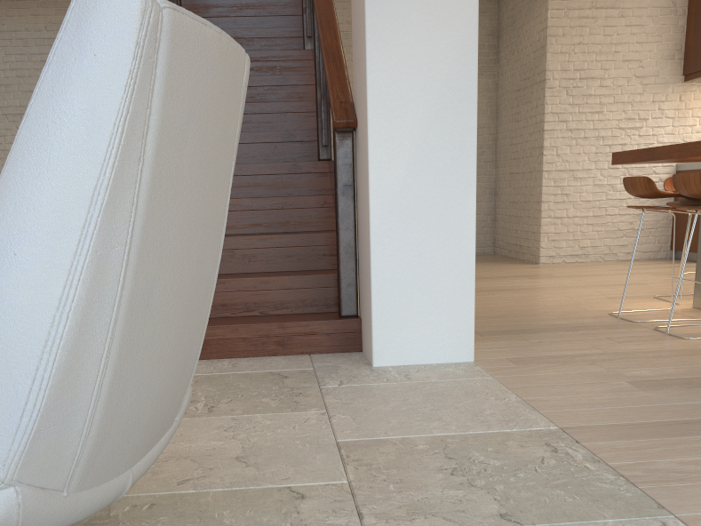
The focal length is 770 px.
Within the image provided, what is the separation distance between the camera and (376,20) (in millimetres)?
3229

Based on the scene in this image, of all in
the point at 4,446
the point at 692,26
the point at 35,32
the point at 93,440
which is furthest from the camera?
the point at 35,32

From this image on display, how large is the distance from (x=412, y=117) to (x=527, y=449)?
157 centimetres

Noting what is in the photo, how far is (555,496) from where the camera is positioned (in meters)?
1.82

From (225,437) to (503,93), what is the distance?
733 centimetres

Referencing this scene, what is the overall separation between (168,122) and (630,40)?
7.47 meters

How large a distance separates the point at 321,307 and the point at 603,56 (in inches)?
199

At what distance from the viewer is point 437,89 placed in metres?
3.27

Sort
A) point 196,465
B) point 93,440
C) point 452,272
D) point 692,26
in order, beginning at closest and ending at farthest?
point 93,440 < point 196,465 < point 452,272 < point 692,26

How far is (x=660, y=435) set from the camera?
2.27 meters

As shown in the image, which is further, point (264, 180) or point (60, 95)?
point (264, 180)

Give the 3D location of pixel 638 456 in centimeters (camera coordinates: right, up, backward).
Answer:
(79, -53, -209)

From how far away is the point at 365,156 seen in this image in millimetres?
3339

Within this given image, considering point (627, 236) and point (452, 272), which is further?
point (627, 236)

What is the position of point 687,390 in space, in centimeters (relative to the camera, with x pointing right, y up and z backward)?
(121, -46, -278)

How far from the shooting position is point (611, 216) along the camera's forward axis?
7.87 m

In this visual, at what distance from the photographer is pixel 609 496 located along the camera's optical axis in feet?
5.93

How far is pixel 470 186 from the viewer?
10.9 feet

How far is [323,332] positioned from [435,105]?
1117mm

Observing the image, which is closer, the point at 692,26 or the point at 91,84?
the point at 91,84

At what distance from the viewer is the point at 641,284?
5.94m

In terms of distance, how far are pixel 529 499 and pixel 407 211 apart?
1697 millimetres

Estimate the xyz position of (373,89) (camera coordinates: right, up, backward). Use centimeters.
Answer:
(9, 67, -325)
